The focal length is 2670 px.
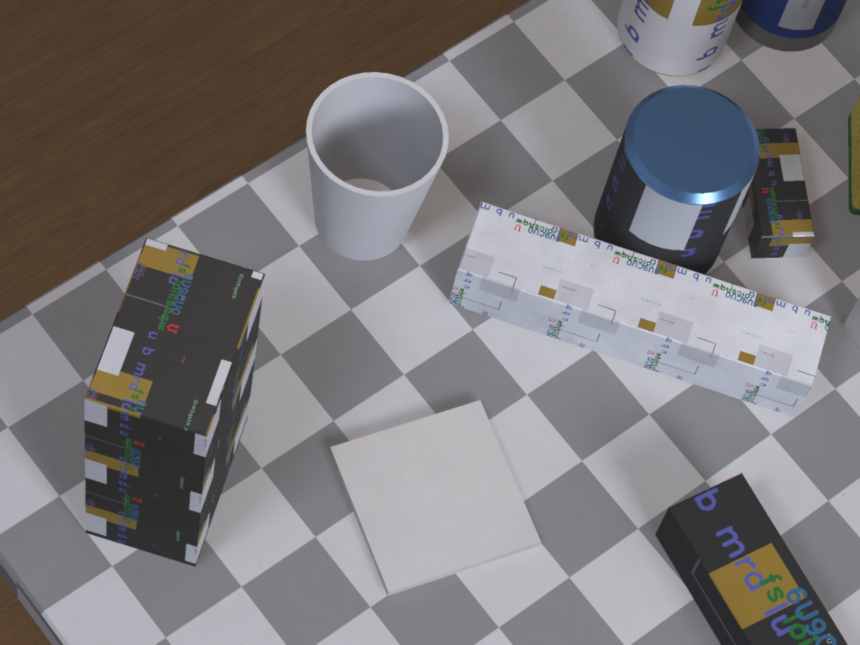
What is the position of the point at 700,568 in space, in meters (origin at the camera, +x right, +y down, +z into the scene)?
(0.143, 0.130, 1.405)

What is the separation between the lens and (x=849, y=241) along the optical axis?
5.060 feet

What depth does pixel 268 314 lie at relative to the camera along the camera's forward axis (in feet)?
4.855

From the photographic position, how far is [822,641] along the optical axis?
138.7 centimetres

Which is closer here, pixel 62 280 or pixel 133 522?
pixel 133 522

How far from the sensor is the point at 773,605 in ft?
4.570

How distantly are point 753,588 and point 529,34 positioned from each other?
378 mm

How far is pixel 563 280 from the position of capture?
1.462m

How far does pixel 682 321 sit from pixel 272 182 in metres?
0.248

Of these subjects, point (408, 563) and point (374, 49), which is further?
point (374, 49)

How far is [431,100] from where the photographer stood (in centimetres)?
144.1

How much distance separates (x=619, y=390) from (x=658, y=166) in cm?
13.7

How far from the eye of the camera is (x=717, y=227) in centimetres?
145.4

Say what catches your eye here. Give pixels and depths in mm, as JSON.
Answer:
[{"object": "can", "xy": [679, 176], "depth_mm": 1420}]

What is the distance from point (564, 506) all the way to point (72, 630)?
273mm

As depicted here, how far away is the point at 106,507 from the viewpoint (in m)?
1.371

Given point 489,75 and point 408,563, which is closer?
point 408,563

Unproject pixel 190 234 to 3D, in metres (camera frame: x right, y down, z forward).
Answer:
(-0.135, -0.049, 1.497)
